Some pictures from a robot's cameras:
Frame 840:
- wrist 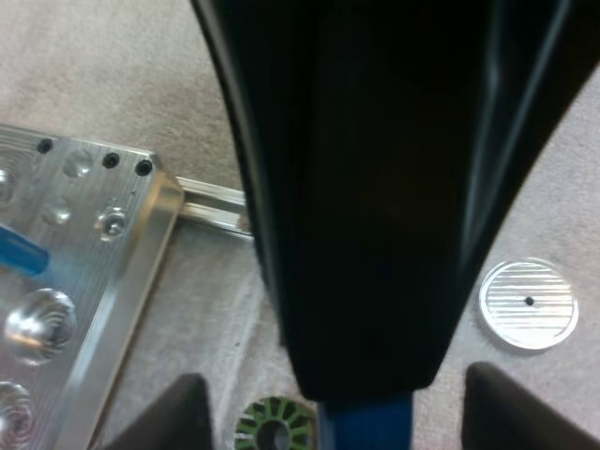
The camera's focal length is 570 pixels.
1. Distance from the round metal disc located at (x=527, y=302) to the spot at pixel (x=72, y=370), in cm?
24.1
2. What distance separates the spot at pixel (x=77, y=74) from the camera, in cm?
43.8
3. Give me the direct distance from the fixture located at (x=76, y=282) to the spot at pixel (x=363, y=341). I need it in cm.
26.9
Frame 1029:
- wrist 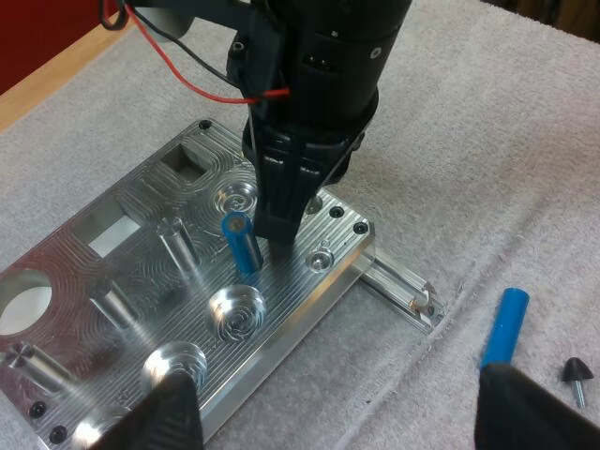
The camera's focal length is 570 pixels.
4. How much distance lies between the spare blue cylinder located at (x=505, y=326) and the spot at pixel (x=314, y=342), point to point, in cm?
13.3
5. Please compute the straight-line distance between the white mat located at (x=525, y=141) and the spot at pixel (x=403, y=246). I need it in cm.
15.1
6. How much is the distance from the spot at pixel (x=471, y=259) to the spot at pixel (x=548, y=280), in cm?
5.7
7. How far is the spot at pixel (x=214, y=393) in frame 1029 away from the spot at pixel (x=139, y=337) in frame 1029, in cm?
6.4
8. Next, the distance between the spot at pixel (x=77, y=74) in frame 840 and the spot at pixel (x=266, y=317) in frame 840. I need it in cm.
24.5
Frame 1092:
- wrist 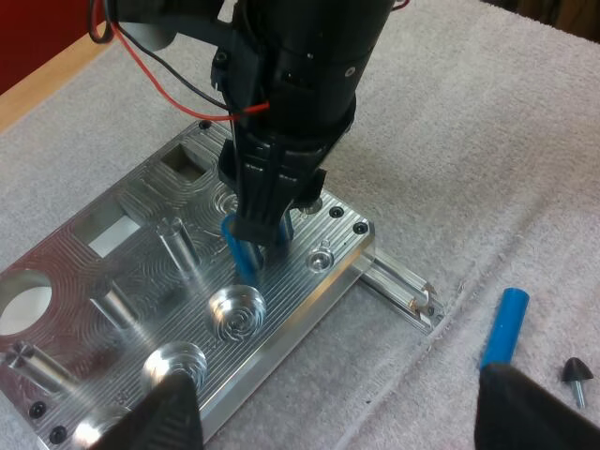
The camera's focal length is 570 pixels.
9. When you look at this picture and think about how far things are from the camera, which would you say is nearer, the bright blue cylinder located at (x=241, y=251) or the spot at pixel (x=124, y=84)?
bright blue cylinder located at (x=241, y=251)
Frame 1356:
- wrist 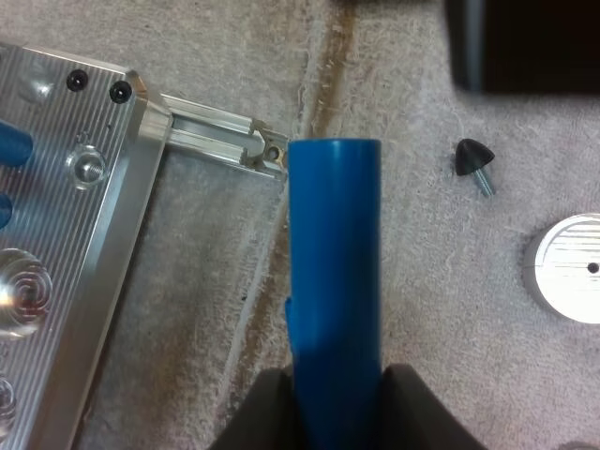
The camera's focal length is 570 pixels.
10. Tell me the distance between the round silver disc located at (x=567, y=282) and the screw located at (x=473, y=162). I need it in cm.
7.1
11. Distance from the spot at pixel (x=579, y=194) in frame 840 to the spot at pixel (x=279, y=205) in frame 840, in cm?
32.2
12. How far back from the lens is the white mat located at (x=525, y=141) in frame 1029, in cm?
49.9
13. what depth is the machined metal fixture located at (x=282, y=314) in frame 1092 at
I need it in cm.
36.7
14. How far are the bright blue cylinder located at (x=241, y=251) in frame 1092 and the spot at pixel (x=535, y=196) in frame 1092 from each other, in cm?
25.2
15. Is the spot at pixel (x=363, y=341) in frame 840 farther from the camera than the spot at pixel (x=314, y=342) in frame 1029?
nope
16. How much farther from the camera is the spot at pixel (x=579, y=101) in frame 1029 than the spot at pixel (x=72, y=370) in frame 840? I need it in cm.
21.8
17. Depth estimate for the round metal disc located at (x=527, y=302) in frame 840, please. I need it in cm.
30.3
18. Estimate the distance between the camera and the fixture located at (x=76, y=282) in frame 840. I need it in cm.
31.5
